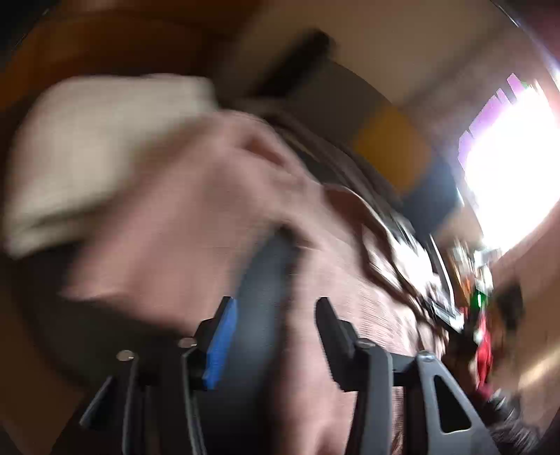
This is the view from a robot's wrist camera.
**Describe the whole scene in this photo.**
A tilted, blurry indoor view shows a long pinkish-brown cloth draped over dark furniture, with a pale cushion-like shape at the upper left. A very bright patch glows at the right, with cluttered, unclear items near it. Black gripper parts reach in from the bottom edge.

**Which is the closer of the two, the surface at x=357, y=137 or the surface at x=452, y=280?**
surface at x=357, y=137

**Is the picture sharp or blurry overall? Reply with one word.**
Blurry

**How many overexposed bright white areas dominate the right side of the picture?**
There is one large bright white area on the right.

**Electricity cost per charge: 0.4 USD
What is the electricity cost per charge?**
The electricity cost per charge is 0.4 USD.

